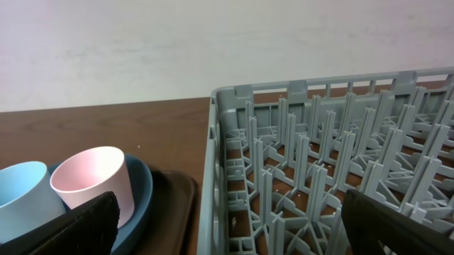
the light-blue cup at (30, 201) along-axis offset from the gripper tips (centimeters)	10.4
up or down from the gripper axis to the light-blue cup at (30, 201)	down
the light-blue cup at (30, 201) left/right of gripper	left
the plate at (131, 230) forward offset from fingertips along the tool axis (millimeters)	91
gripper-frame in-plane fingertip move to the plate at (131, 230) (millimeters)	93 to the left, 117 down
